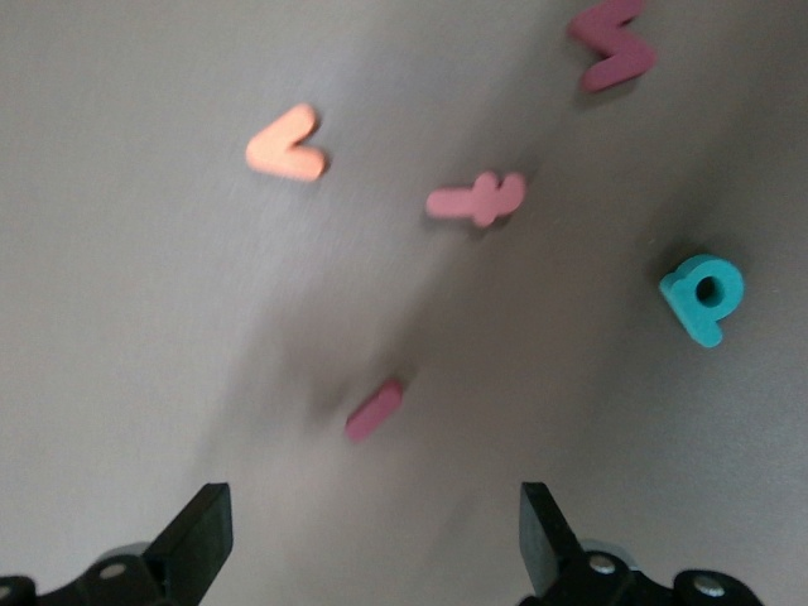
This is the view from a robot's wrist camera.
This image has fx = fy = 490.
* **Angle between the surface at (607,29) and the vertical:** 79 degrees
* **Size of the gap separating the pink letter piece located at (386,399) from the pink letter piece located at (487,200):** 66 millimeters
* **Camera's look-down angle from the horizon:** 75 degrees
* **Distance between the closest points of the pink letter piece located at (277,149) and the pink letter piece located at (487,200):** 37 millimeters
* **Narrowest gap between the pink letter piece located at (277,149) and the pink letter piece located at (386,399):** 81 millimeters
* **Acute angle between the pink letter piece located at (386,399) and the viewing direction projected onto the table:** 40 degrees
